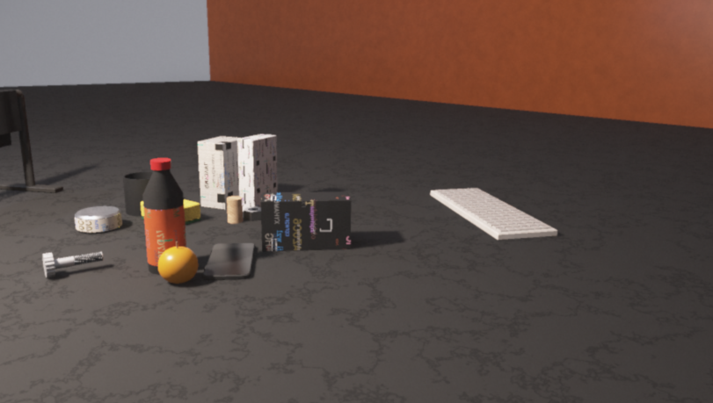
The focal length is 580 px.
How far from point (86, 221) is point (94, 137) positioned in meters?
1.30

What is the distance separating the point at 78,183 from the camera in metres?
1.53

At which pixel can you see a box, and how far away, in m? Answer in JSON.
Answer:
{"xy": [218, 170], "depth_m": 1.284}

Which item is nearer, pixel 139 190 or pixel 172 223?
pixel 172 223

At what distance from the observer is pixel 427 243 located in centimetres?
109.9

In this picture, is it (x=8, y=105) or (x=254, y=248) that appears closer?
(x=254, y=248)

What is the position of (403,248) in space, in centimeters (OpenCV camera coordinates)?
(8.6, 8.8, 106.8)

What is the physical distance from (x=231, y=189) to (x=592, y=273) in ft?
2.56

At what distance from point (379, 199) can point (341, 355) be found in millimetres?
744

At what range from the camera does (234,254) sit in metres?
1.00

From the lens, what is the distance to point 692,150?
7.247 ft

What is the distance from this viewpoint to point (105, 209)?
116.2cm

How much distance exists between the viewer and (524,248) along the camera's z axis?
1084mm

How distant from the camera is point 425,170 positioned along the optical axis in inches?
69.16

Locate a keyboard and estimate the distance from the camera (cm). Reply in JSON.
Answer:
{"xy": [492, 214], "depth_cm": 123.9}

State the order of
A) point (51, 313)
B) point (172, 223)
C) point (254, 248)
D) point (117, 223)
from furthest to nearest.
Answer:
point (117, 223) > point (254, 248) > point (172, 223) > point (51, 313)

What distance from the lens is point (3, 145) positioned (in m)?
1.37

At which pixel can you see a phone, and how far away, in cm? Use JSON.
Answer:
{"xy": [229, 262], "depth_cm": 96.5}

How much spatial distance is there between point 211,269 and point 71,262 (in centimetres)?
22.1

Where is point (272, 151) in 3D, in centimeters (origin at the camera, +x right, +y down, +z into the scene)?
(-19.1, -11.3, 130.3)
